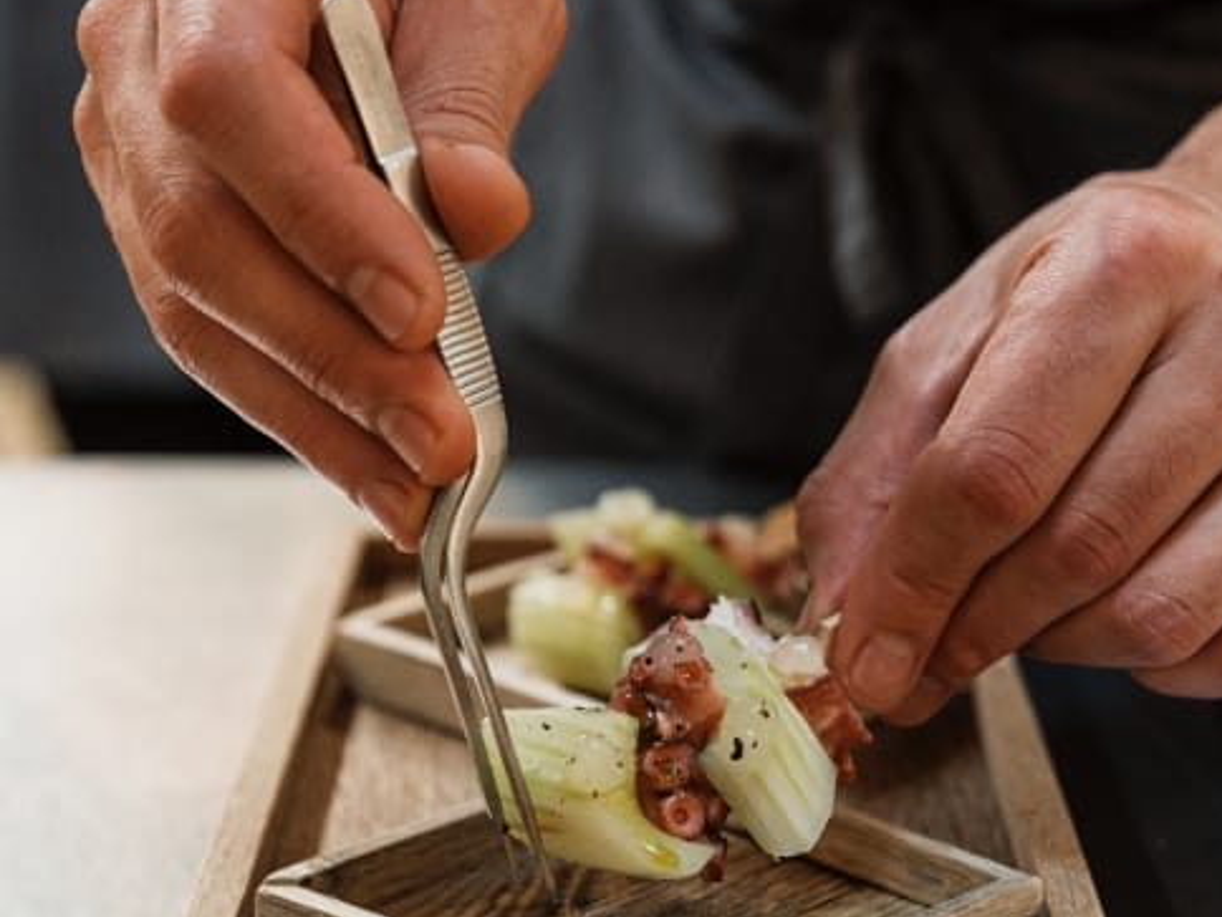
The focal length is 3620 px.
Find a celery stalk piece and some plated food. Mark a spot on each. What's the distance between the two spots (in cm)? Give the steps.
Celery stalk piece: pixel (763, 749), depth ≈ 67.5 cm
Plated food: pixel (690, 749), depth ≈ 67.8 cm
Offset across the image ≈ 1.4 cm
Depth offset = 67.8 - 67.5 = 0.3 cm
Distance = √(offset across the image² + depth offset²) = √(1.4² + 0.3²) = 1.4 cm
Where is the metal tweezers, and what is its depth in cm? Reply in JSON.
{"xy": [478, 395], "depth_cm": 64.8}
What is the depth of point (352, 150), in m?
0.62
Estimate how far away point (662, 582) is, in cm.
80.3
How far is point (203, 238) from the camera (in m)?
0.64
